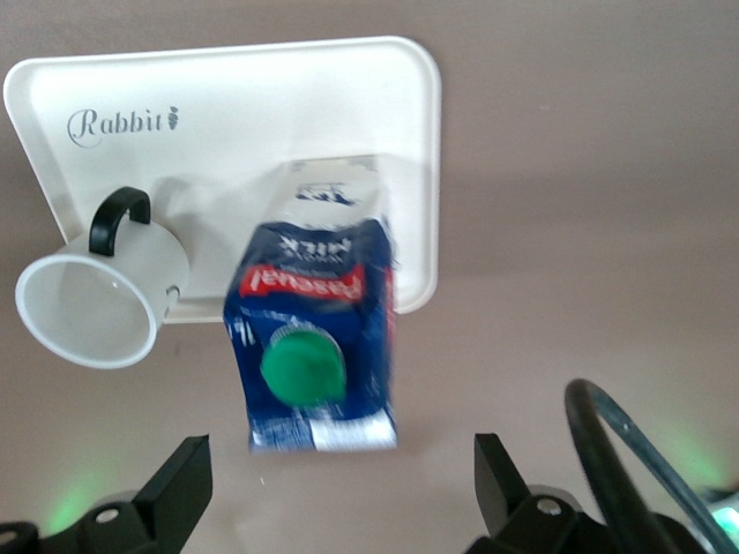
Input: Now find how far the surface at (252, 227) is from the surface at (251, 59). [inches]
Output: approximately 5.0in
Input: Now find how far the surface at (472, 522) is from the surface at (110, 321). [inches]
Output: approximately 19.8in
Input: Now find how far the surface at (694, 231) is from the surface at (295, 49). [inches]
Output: approximately 13.8in
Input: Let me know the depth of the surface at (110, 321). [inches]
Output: approximately 13.7in
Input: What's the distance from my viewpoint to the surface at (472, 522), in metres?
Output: approximately 0.584m
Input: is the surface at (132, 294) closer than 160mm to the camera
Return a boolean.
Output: false
